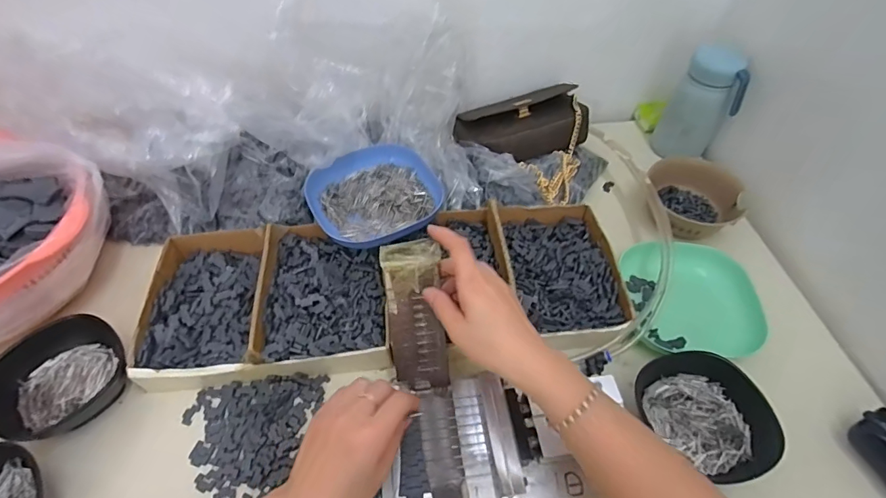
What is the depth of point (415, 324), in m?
0.413
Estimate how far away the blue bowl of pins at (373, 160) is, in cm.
53.7
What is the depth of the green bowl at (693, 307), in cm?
48.7
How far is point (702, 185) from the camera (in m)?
0.526
